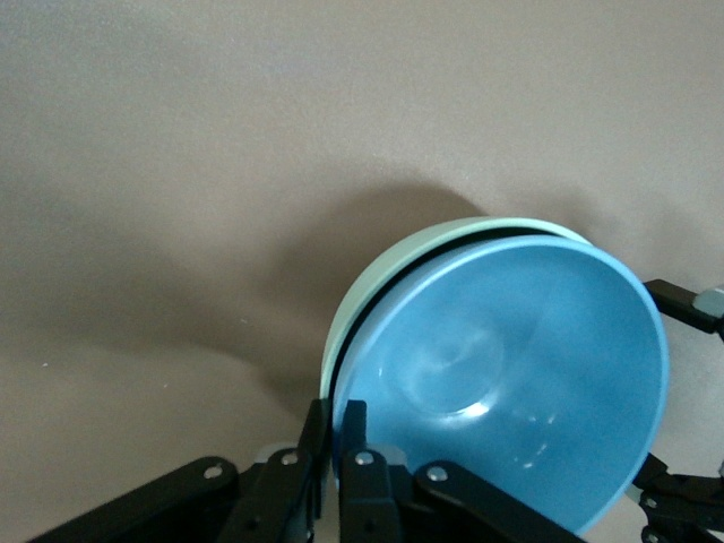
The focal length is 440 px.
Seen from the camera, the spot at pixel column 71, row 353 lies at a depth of 189 mm.
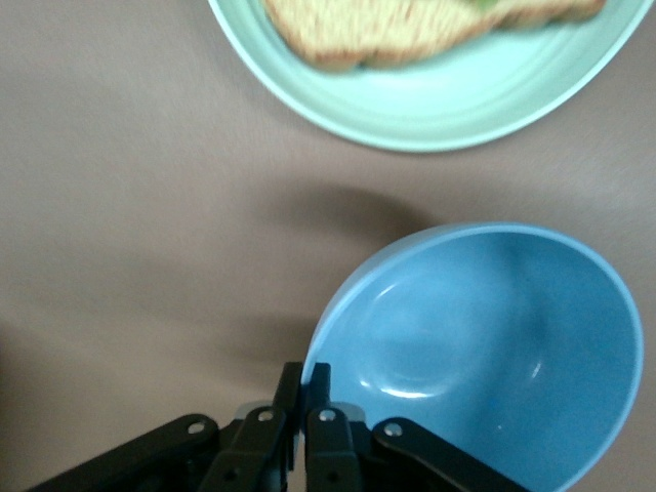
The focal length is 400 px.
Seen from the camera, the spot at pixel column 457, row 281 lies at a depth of 178 mm.
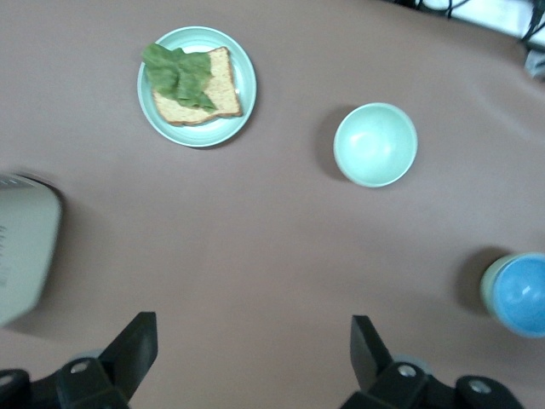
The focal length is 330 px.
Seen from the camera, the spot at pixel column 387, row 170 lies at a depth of 569 mm.
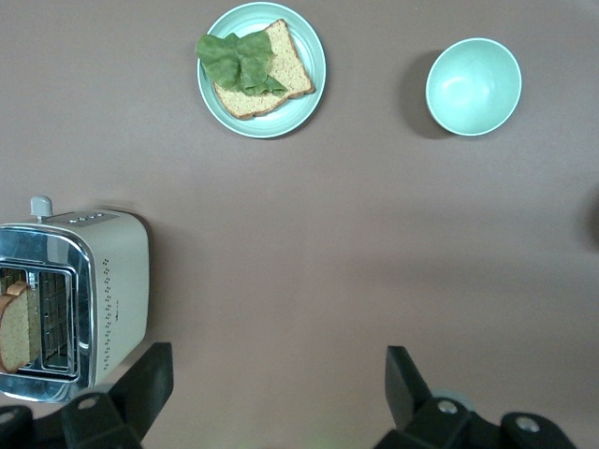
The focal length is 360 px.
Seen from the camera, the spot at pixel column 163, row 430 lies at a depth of 702 mm.
